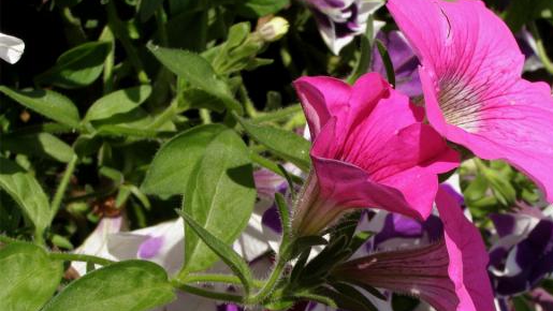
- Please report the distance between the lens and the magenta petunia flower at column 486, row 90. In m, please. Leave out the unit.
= 0.305
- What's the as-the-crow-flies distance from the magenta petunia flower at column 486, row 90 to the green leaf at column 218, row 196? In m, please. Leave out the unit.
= 0.080
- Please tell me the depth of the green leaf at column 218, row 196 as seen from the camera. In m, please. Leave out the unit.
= 0.343
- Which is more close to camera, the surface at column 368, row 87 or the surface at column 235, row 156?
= surface at column 368, row 87
